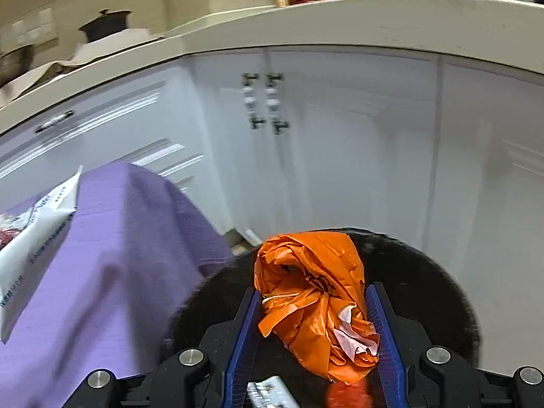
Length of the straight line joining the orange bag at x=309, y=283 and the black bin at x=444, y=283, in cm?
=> Approximately 21.2 centimetres
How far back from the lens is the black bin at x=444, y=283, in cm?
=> Approximately 27.6 centimetres
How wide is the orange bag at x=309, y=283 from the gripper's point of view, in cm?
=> Approximately 3.5 centimetres
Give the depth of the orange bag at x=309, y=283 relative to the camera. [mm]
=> Approximately 107 millimetres
